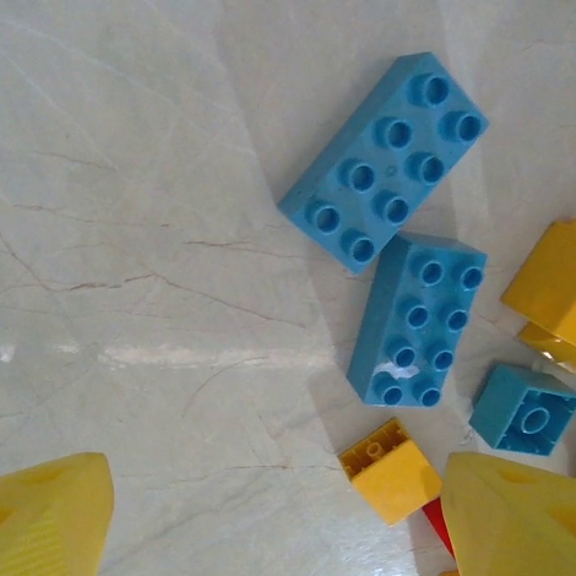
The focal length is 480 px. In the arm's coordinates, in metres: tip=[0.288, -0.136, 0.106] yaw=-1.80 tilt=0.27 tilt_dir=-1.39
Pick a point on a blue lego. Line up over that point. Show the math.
Blue lego: pixel (429, 276)
Where the gripper would land: (215, 311)
Error right in the image: about 0.071 m
Error up in the image: about 0.013 m
Image right, in the arm's axes = (cos(yaw), sin(yaw)) = (cos(-1.80), sin(-1.80)) = (-0.227, -0.974)
Image up, in the arm's axes = (-sin(yaw), cos(yaw)) = (0.974, -0.227)
Move = error right * image right + error up * image up = 0.071 * (-0.227, -0.974) + 0.013 * (0.974, -0.227) = (-0.003, -0.072) m
New position = tip + move = (0.288, -0.136) + (-0.003, -0.072) = (0.285, -0.208) m
Distance to move = sqrt((-0.003)^2 + (-0.072)^2) = 0.072 m
Lined up before the move (within 0.02 m)? 0.072 >= 0.02, so no
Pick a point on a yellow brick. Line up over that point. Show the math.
Yellow brick: pixel (385, 466)
Where the gripper would land: (215, 311)
Error right in the image: about 0.066 m
Error up in the image: about -0.071 m
Image right, in the arm's axes = (cos(yaw), sin(yaw)) = (cos(-1.80), sin(-1.80)) = (-0.227, -0.974)
Image up, in the arm's axes = (-sin(yaw), cos(yaw)) = (0.974, -0.227)
Move = error right * image right + error up * image up = 0.066 * (-0.227, -0.974) + (-0.071) * (0.974, -0.227) = (-0.084, -0.048) m
New position = tip + move = (0.288, -0.136) + (-0.084, -0.048) = (0.204, -0.184) m
Distance to move = sqrt((-0.084)^2 + (-0.048)^2) = 0.097 m
Lined up before the move (within 0.02 m)? 0.097 >= 0.02, so no
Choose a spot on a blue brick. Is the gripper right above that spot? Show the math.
Blue brick: pixel (416, 125)
Where the gripper would land: (215, 311)
Error right in the image: about 0.060 m
Error up in the image: about 0.063 m
Image right, in the arm's axes = (cos(yaw), sin(yaw)) = (cos(-1.80), sin(-1.80)) = (-0.227, -0.974)
Image up, in the arm's axes = (-sin(yaw), cos(yaw)) = (0.974, -0.227)
Move = error right * image right + error up * image up = 0.060 * (-0.227, -0.974) + 0.063 * (0.974, -0.227) = (0.048, -0.073) m
New position = tip + move = (0.288, -0.136) + (0.048, -0.073) = (0.336, -0.209) m
Distance to move = sqrt(0.048^2 + (-0.073)^2) = 0.087 m
Lined up (within 0.02 m)? 0.087 >= 0.02, so no
